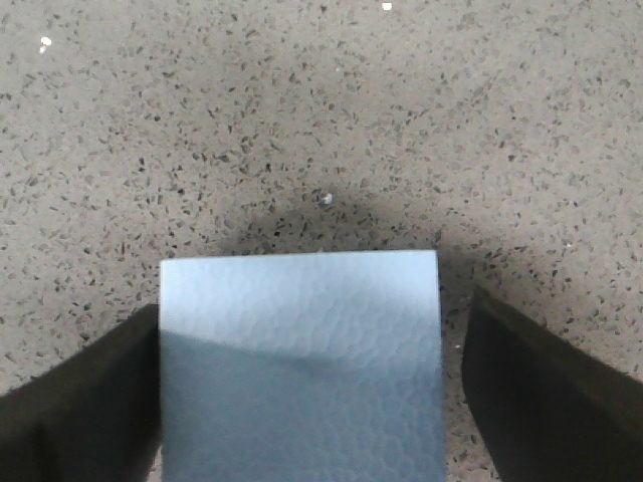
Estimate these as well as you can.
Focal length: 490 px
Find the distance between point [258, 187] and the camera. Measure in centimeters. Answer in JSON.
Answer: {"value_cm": 17.0}
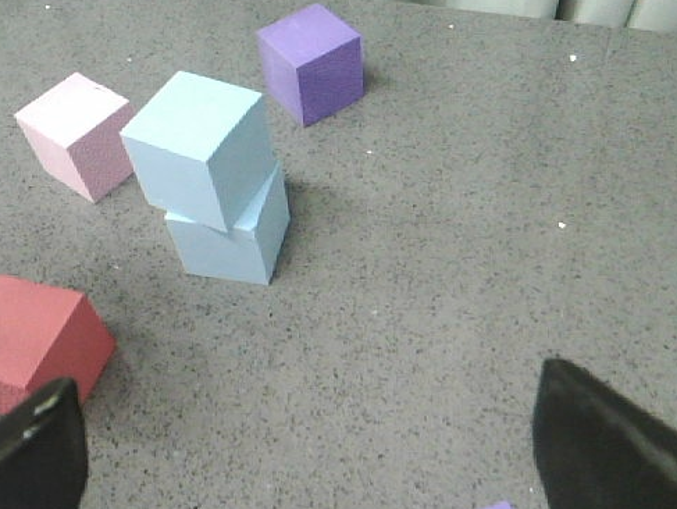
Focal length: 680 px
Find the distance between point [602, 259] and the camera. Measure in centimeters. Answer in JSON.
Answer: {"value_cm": 45.5}
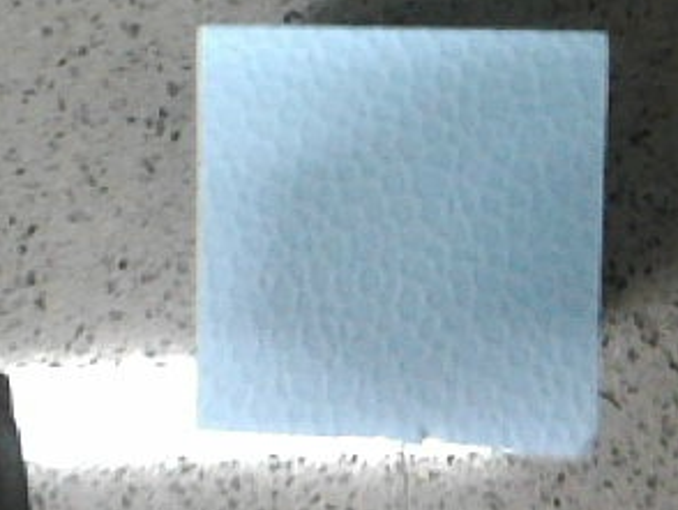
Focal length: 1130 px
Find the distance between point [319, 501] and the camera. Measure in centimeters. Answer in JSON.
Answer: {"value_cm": 23.9}
